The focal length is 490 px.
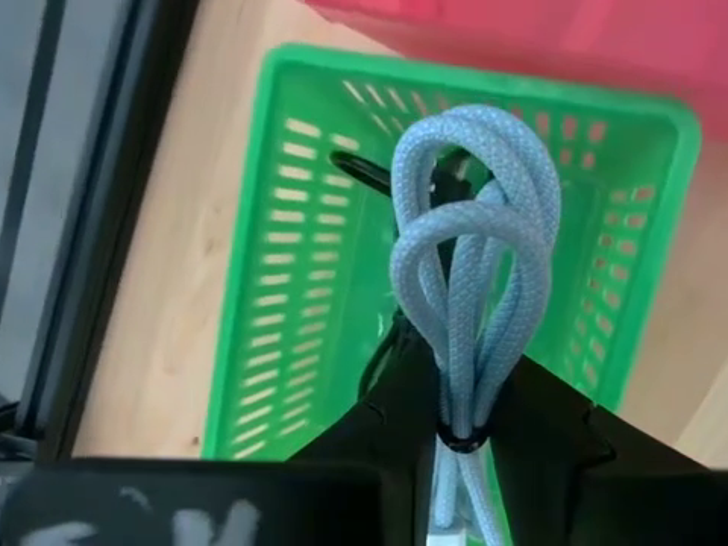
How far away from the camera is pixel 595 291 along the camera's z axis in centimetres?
14.6

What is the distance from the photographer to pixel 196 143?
0.226 meters

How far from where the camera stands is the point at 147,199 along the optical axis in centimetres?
23.9

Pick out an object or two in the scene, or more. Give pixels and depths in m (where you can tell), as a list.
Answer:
- bundled pale blue cord [466,260]
- green bin [288,241]: 0.168 m

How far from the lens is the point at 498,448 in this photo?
0.089 meters

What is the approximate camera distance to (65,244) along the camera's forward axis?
0.243 meters

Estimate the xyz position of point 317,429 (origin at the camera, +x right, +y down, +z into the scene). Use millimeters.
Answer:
(-19, 64, 203)

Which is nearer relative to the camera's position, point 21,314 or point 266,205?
point 266,205

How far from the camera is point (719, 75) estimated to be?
0.144 metres

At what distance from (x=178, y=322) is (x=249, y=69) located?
0.118 m

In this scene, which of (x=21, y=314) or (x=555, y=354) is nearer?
(x=555, y=354)

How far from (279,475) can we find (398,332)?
0.137m

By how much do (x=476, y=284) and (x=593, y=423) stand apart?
0.088 ft

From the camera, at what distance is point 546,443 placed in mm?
66

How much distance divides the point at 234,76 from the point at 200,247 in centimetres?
7.6

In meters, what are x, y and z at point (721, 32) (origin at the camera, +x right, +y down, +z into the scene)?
(0.111, -0.075, 0.143)

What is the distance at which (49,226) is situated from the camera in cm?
138.0

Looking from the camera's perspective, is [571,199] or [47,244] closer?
[571,199]
